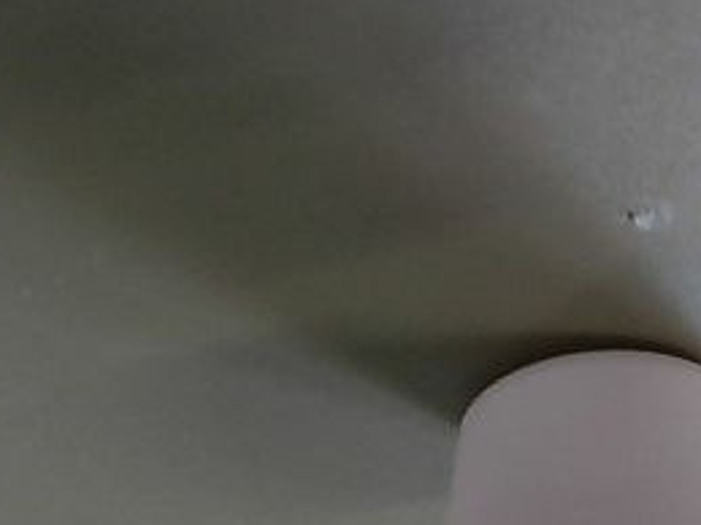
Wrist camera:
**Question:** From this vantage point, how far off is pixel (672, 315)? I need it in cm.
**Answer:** 22.2 centimeters

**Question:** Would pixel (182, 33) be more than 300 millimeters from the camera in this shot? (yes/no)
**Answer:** no

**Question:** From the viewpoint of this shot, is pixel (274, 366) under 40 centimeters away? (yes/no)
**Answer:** yes

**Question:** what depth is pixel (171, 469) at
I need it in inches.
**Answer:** 11.2 inches

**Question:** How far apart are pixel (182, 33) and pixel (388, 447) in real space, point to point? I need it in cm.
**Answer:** 12.6 centimeters

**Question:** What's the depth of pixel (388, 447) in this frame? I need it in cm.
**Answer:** 27.1 centimeters

